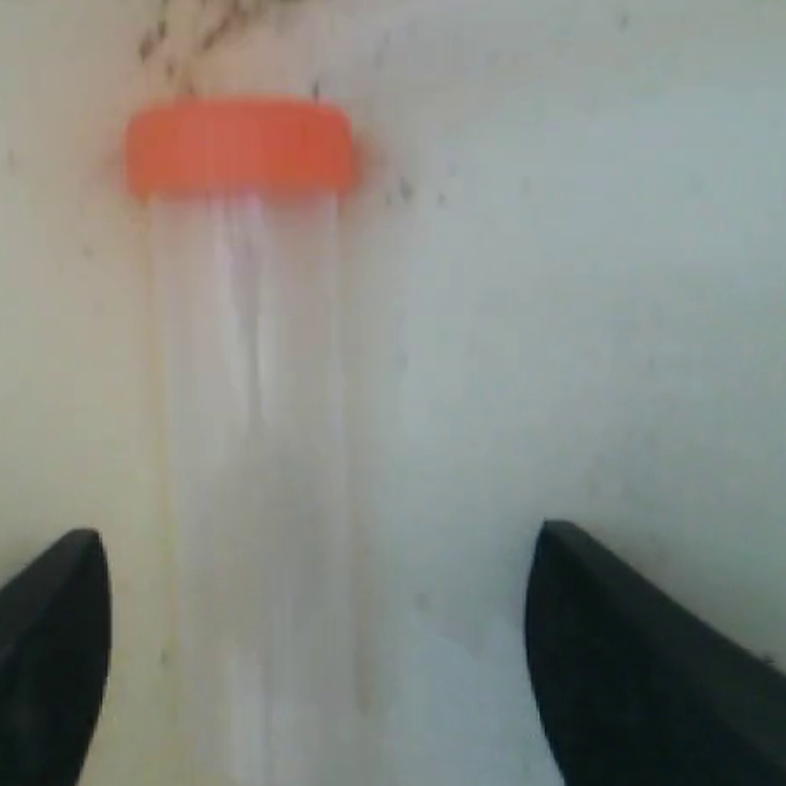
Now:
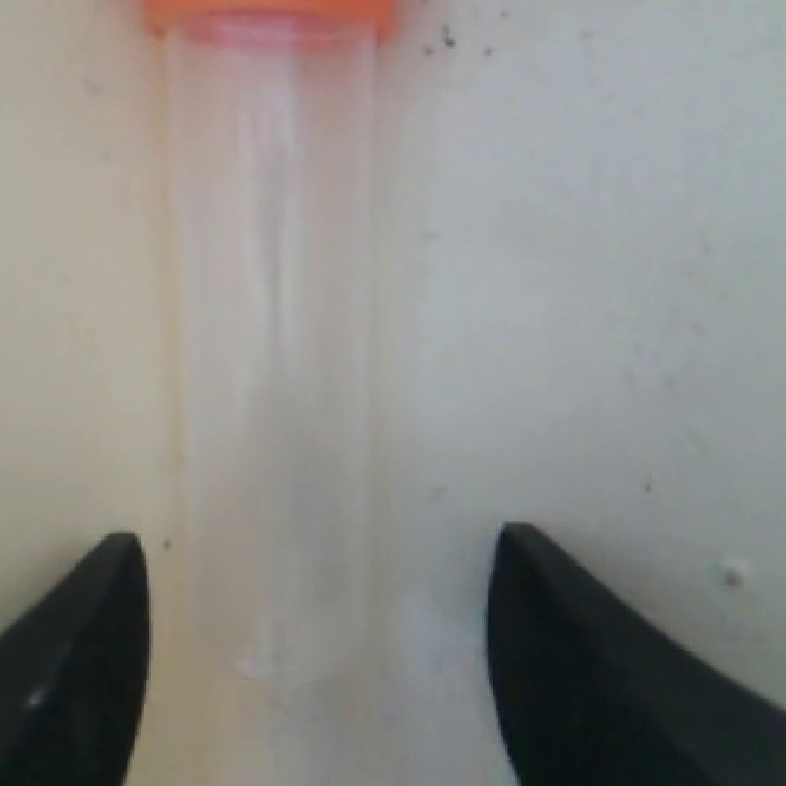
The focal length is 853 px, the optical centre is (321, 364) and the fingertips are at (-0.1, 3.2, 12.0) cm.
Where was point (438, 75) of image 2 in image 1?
[396, 217]
